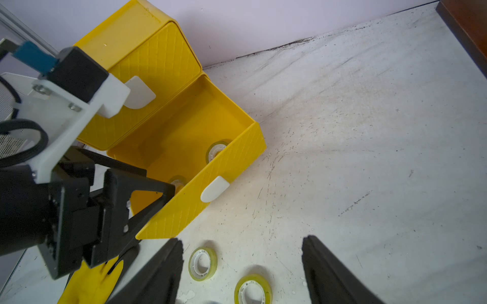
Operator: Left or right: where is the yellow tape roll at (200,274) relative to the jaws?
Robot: Left
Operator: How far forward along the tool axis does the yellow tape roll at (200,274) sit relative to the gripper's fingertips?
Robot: 9.0 centimeters
